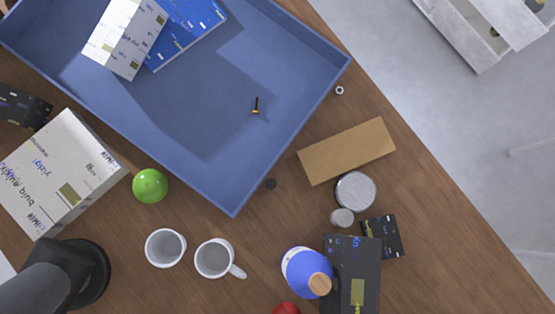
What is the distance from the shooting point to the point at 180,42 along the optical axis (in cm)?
94.9

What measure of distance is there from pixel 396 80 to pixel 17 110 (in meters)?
1.334

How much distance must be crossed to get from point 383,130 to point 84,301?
682 mm

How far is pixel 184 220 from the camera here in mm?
918

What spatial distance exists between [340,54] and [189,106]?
0.334 meters

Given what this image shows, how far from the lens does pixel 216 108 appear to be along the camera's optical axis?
95.3cm

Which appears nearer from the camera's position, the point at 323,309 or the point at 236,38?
the point at 323,309

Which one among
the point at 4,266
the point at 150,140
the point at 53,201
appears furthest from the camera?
the point at 4,266

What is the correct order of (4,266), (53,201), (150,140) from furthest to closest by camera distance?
(4,266), (150,140), (53,201)

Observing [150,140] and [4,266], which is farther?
[4,266]

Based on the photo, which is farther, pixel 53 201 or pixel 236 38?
pixel 236 38

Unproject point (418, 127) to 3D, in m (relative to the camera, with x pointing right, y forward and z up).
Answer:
(0.546, 1.733, 0.113)

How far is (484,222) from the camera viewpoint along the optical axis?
0.950m

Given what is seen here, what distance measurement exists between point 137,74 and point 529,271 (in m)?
1.559

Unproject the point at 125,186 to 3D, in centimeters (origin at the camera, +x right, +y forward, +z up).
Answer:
(-31.3, 92.2, -6.1)

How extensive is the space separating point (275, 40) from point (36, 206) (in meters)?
0.585

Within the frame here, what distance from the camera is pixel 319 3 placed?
1.786 metres

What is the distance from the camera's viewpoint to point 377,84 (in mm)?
1750

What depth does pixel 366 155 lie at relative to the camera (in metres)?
0.934

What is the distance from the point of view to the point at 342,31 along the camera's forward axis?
1.774 meters

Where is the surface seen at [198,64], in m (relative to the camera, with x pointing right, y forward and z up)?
(-0.170, 0.965, 0.199)

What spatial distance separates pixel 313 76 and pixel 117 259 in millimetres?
558

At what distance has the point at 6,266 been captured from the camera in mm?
1581
